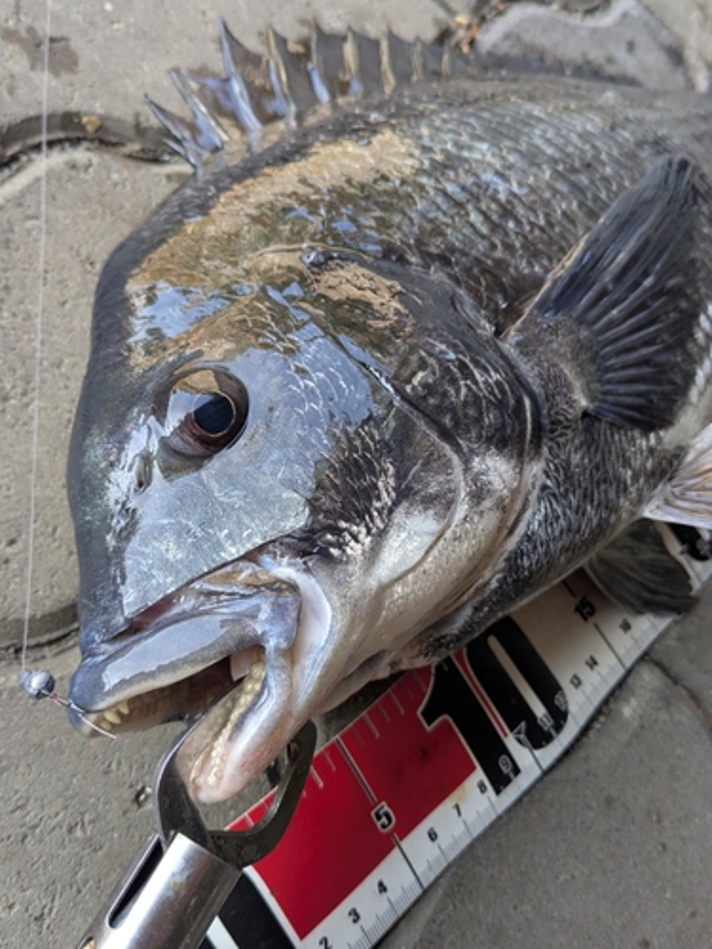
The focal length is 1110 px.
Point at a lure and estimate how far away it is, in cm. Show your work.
Pixel: (48, 691)
Opposite edges: (21, 670), (114, 737)
Apparent span = sqrt((114 - 21)**2 + (737 - 670)**2) = 115 px
Physical span ~ 2.3 cm
Depth = focal length * physical span / apparent span = 1110 * 2.3 / 115 = 22.2 cm
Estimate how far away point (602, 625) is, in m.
0.326
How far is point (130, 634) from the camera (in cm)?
19.7
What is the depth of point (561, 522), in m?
0.259
